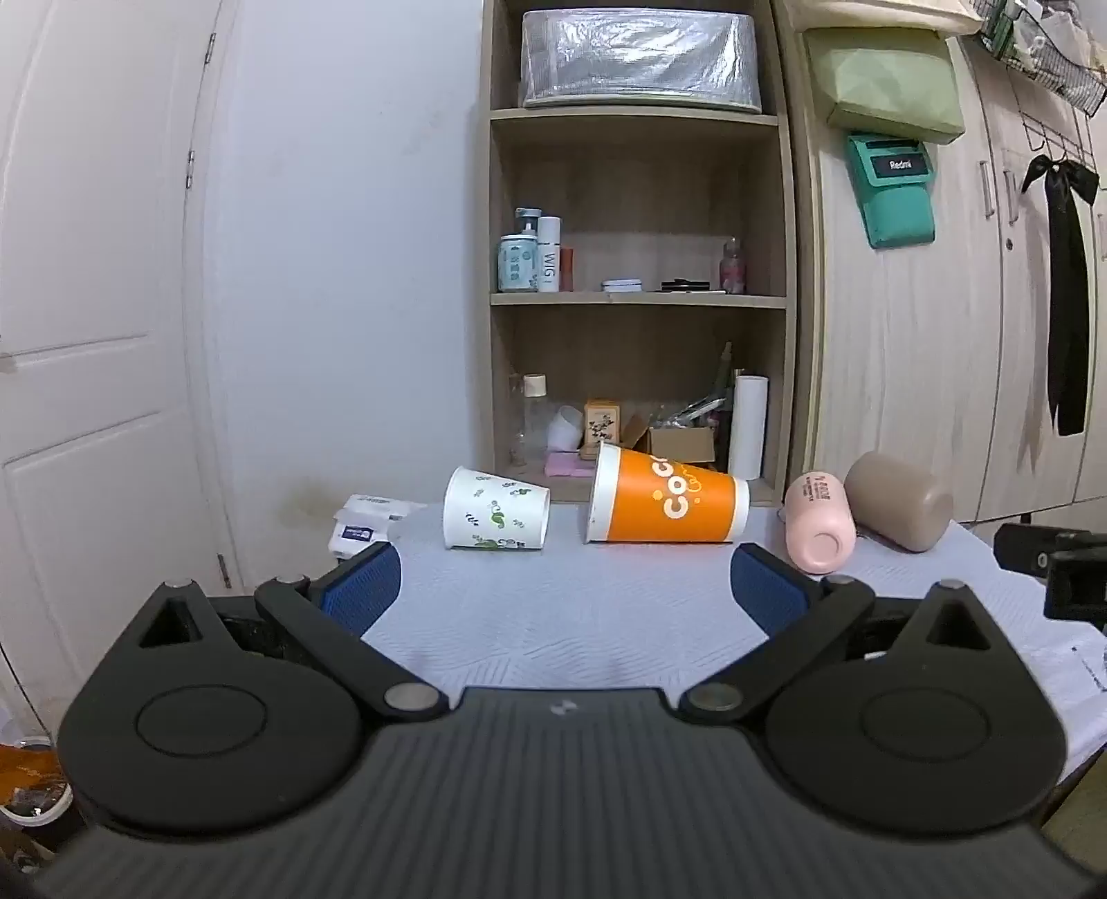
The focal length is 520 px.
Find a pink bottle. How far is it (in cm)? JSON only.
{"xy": [820, 532], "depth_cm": 36.1}
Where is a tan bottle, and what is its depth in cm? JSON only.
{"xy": [897, 501], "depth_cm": 39.6}
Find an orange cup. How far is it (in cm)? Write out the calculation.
Position in the image: (643, 497)
Edges: (661, 541), (677, 462)
Apparent size = √((677 - 661)² + (541 - 462)²) = 81 px
Real size ≈ 6.9 cm
Depth = focal length · real size / apparent size = 520 · 6.9 / 81 = 44.3 cm
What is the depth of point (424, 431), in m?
1.172
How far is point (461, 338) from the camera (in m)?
1.115
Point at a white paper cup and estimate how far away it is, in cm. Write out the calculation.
Position in the image: (490, 510)
Edges: (444, 505), (548, 517)
Apparent size = √((548 - 444)² + (517 - 505)²) = 105 px
Real size ≈ 8.4 cm
Depth = focal length · real size / apparent size = 520 · 8.4 / 105 = 41.6 cm
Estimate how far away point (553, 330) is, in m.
1.026
